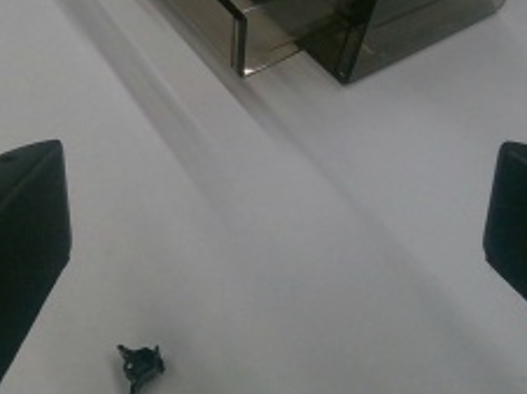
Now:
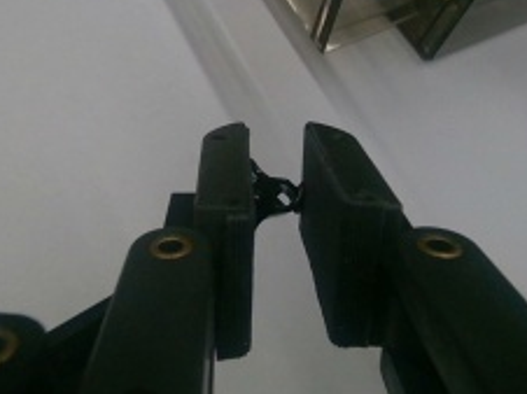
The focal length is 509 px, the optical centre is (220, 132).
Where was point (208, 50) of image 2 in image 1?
[146, 95]
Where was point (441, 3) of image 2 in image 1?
[344, 30]
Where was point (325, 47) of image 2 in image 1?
[243, 73]
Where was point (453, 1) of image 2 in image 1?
[353, 27]
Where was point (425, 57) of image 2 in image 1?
[343, 81]
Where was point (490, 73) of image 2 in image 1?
[403, 90]
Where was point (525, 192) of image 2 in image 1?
[447, 186]
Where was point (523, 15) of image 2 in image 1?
[423, 38]
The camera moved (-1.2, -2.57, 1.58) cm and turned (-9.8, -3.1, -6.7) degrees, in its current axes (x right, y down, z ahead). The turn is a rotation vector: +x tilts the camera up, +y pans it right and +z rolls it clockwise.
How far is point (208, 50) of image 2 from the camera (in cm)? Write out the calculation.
Match in image 1: (146, 95)
Lens distortion: small
With the camera's turn undone = (146, 95) rotated by (9.8, 3.1, 6.7) degrees = (182, -1)
Shift in y = -1 - 50 = -51 px
Pixels from centre = -1 - 132 = -133 px
Depth = (focal length * move down - pixels from centre * move ahead) / shift = (509 * (-2.57) - (-133) * 1.58) / (-51) = (-1308.13 - (-210.14)) / (-51) = -1097.99 / (-51) = 21.5 cm
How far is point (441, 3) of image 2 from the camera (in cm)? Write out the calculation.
Match in image 1: (344, 30)
Lens distortion: small
With the camera's turn undone = (344, 30) rotated by (9.8, 3.1, 6.7) degrees = (398, -49)
Shift in y = -49 - 3 = -52 px
Pixels from centre = -49 - 132 = -181 px
Depth = (focal length * move down - pixels from centre * move ahead) / shift = (509 * (-2.57) - (-181) * 1.58) / (-52) = (-1308.13 - (-285.98)) / (-52) = -1022.15 / (-52) = 19.7 cm
